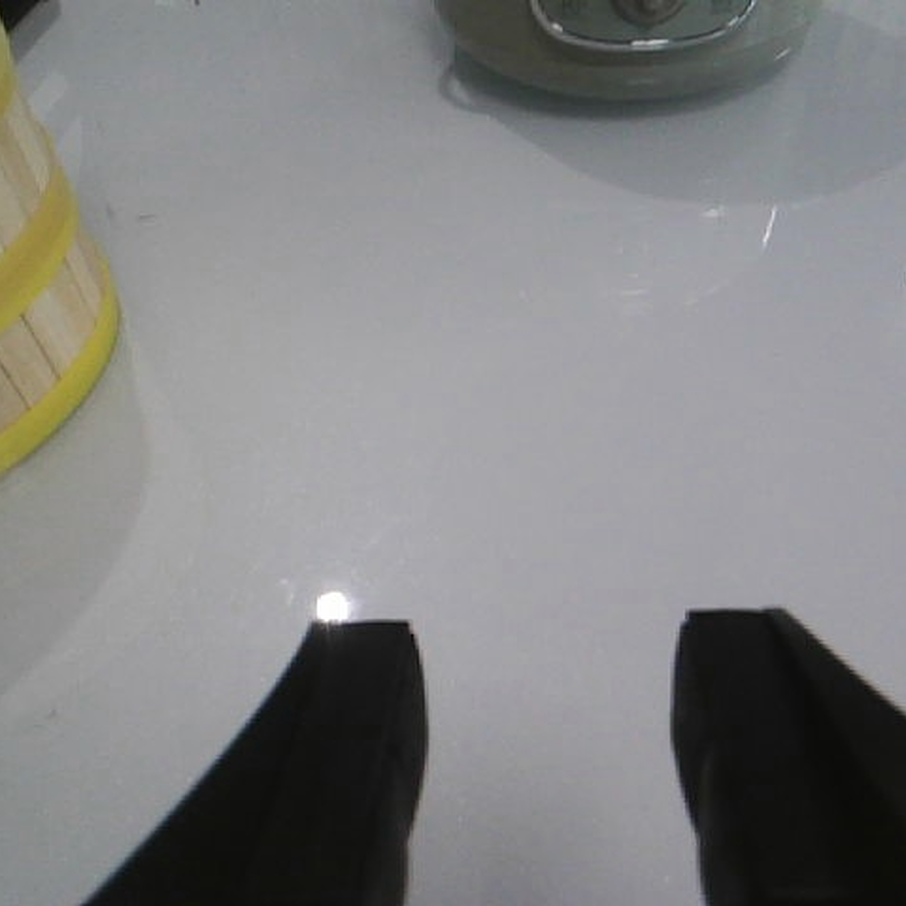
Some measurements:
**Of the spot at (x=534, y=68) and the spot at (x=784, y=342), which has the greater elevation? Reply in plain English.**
It's the spot at (x=534, y=68).

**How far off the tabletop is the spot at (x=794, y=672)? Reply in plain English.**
Its height is 195 mm.

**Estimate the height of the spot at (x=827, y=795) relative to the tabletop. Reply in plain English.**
Its height is 204 mm.

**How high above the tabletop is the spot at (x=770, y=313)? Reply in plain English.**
It's 0 mm up.

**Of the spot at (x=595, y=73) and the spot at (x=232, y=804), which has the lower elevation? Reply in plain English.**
The spot at (x=595, y=73) is lower.

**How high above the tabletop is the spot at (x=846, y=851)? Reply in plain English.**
Its height is 207 mm.

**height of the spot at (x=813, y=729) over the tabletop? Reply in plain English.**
Its height is 200 mm.

